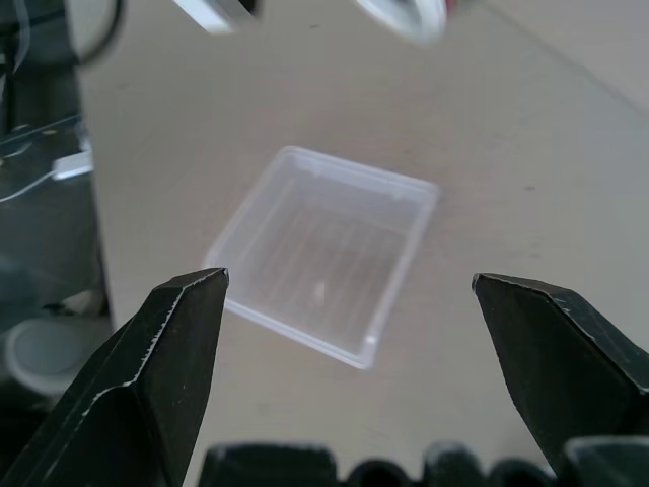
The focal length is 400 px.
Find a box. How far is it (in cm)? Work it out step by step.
Position in the image: (325, 259)
Edge pixels: (237, 212), (403, 279)
Apparent size = sqrt((403 - 237)**2 + (279 - 212)**2) = 179 px
Real size ~ 12.6 cm
Depth = focal length * real size / apparent size = 400 * 12.6 / 179 = 28.2 cm
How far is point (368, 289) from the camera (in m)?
0.25
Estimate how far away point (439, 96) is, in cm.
32.7
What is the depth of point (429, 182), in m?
0.28
